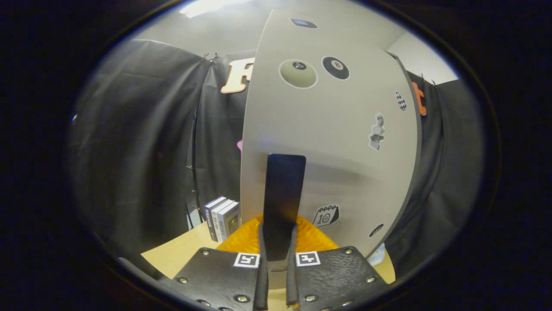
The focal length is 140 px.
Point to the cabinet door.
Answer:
(327,142)

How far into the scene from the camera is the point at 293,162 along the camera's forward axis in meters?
0.107

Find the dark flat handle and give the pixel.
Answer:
(282, 198)

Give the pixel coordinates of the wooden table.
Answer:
(181, 255)
